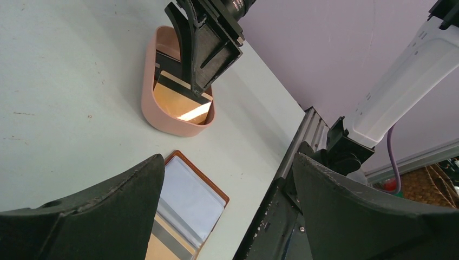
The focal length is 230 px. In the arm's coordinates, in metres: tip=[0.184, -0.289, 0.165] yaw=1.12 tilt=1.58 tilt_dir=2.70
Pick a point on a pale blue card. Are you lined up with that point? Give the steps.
Pale blue card: at (187, 201)
Spot straight below the gripper: (135, 224)
Gap right in the picture ~ 0.052 m
Gap up in the picture ~ 0.035 m
Picture right, in the arm's axes = (cos(yaw), sin(yaw)) = (cos(1.12), sin(1.12)) = (0.436, 0.900)
Picture up, in the arm's axes = (-sin(yaw), cos(yaw)) = (-0.900, 0.436)
Move = gap right * picture right + gap up * picture up = 0.052 * (0.436, 0.900) + 0.035 * (-0.900, 0.436) = (-0.009, 0.062) m
New position = tip + move = (0.184, -0.289) + (-0.009, 0.062) = (0.175, -0.227) m
Length of the move = sqrt((-0.009)**2 + 0.062**2) = 0.063 m
Lined up (within 0.02 m)? 0.063 >= 0.02, so no
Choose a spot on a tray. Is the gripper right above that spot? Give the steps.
Tray: at (149, 97)
Spot straight below the gripper: (135, 224)
Gap right in the picture ~ -0.033 m (measured in the arm's xy plane; from this camera angle, the point appears right of the landing spot)
Gap up in the picture ~ 0.140 m
Picture right, in the arm's axes = (cos(yaw), sin(yaw)) = (cos(1.12), sin(1.12)) = (0.436, 0.900)
Picture up, in the arm's axes = (-sin(yaw), cos(yaw)) = (-0.900, 0.436)
Move = gap right * picture right + gap up * picture up = -0.033 * (0.436, 0.900) + 0.140 * (-0.900, 0.436) = (-0.140, 0.031) m
New position = tip + move = (0.184, -0.289) + (-0.140, 0.031) = (0.044, -0.258) m
Length of the move = sqrt((-0.140)**2 + 0.031**2) = 0.143 m
Lined up (within 0.02 m)? 0.143 >= 0.02, so no
